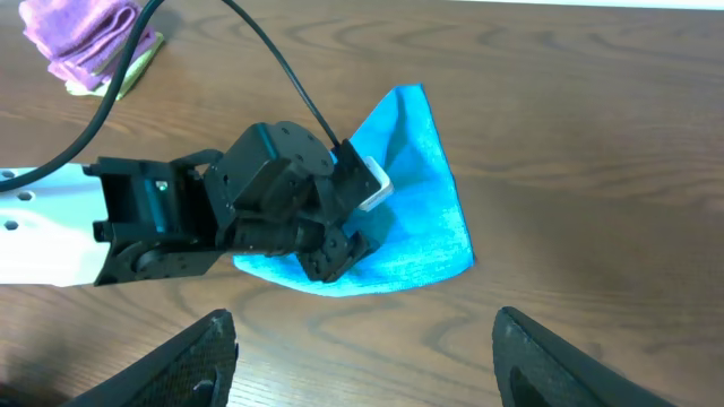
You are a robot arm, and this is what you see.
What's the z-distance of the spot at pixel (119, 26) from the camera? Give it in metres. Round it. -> The spot at pixel (119, 26) sits about 0.60 metres away.
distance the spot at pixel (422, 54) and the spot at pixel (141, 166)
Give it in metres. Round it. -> My estimate is 0.47 metres.
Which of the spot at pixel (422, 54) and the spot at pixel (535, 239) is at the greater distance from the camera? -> The farther one is the spot at pixel (422, 54).
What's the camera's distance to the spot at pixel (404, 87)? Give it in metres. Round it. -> Depth: 0.55 metres.
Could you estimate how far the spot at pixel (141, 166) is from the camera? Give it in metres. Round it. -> 0.25 metres or so.
